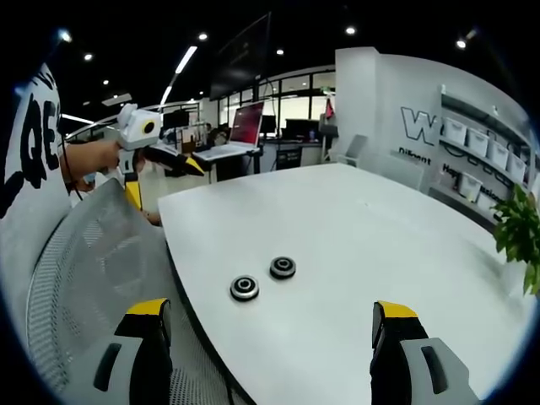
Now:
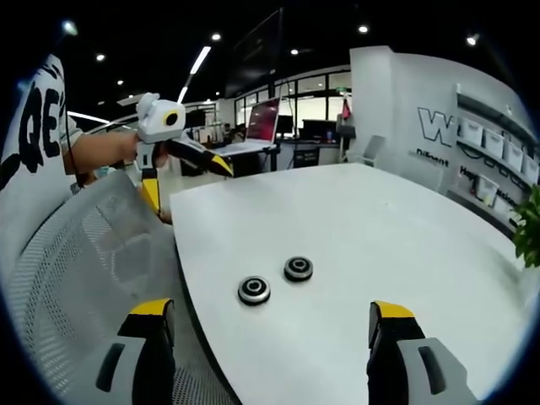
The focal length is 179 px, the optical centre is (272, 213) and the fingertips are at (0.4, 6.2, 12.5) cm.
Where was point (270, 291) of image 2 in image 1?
[259, 288]
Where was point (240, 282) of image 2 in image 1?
[232, 281]
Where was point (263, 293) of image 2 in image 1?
[252, 290]
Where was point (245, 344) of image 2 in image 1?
[240, 336]
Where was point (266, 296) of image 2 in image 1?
[255, 293]
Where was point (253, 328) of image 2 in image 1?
[246, 323]
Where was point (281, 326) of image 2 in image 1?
[270, 319]
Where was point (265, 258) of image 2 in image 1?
[251, 259]
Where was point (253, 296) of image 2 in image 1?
[244, 293]
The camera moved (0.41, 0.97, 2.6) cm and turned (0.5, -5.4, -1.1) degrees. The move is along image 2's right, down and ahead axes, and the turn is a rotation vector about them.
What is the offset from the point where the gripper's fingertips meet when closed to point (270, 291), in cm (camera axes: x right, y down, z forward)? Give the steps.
In image 1: (259, 288)
Lens distortion: small
Corrected for the turn = (259, 288) rotated by (-0.5, 5.4, 1.1) degrees = (274, 290)
Shift in x = 274 − 270 = 4 px, too small to triangulate
Estimated depth ≈ 21.9 cm
Right of the camera ≈ -0.2 cm
Down from the camera ≈ 10.2 cm
From the fingertips = (right, down, depth) − fingertips = (-0.2, 10.2, 21.9) − (0.4, 6.2, 12.5) = (-0.6, 4.0, 9.4) cm
Is that point where the fingertips would close? no
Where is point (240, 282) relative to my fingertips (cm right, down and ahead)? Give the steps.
In image 1: (232, 281)
Lens distortion: small
Corrected for the turn = (232, 281) rotated by (-0.5, 5.4, 1.1) degrees = (248, 281)
Shift in x = 248 − 240 = 8 px, too small to triangulate
Estimated depth ≈ 22.6 cm
Right of the camera ≈ -4.2 cm
Down from the camera ≈ 9.2 cm
From the fingertips = (right, down, depth) − fingertips = (-4.2, 9.2, 22.6) − (0.4, 6.2, 12.5) = (-4.6, 3.0, 10.1) cm
Is that point where the fingertips would close? no
